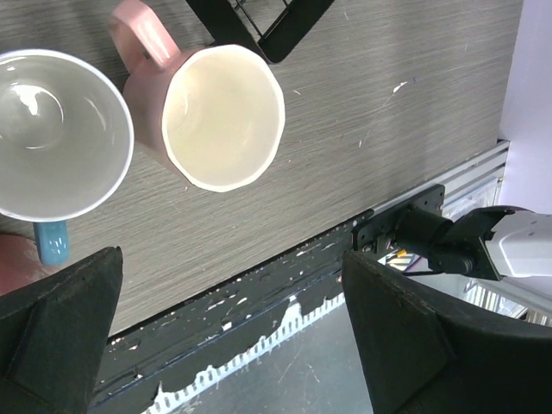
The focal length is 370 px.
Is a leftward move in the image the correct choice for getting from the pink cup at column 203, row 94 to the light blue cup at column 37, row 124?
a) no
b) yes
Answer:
b
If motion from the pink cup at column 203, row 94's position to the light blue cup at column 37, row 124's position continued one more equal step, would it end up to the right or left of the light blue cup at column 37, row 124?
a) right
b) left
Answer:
b
